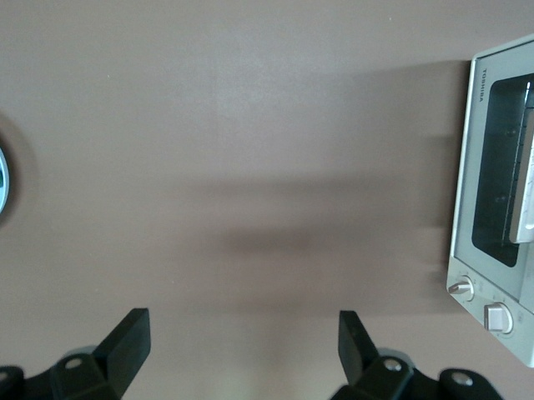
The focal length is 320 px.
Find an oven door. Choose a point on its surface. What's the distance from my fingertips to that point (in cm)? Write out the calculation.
Where the fingertips would meet: pixel (250, 310), depth ~ 15.5 cm
Oven door: pixel (499, 195), depth ~ 41.2 cm
Ahead = object depth - fingertip depth = 41.2 - 15.5 = 25.7 cm
Right of the fingertips ~ 30.6 cm
Down from the fingertips ~ -6.0 cm
Straight-line distance = sqrt(ahead**2 + right**2 + down**2) = sqrt(25.7**2 + 30.6**2 + (-6.0)**2) = 40.4 cm
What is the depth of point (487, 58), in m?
0.417
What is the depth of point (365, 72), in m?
0.475
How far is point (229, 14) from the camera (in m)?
0.456
